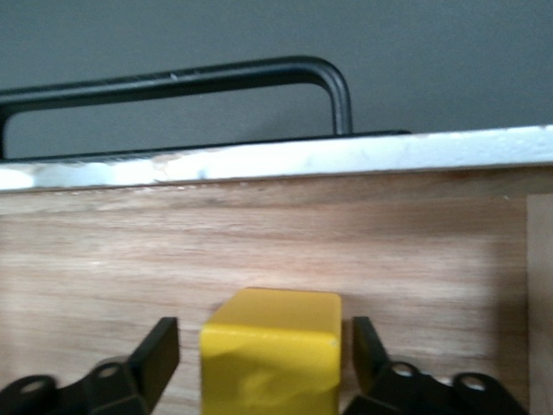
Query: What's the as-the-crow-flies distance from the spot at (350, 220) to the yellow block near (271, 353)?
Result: roughly 2.7 in
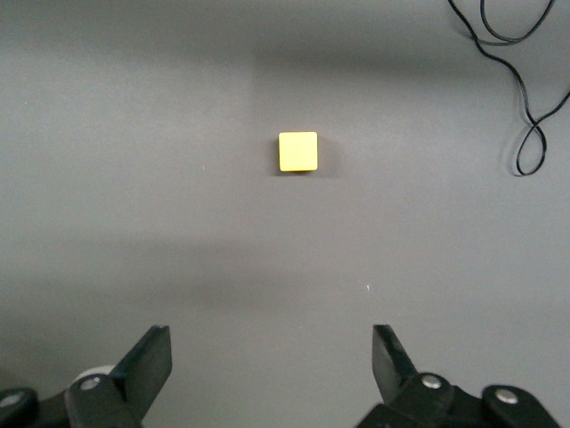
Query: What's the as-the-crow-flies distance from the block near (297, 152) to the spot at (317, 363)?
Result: roughly 13.3 in
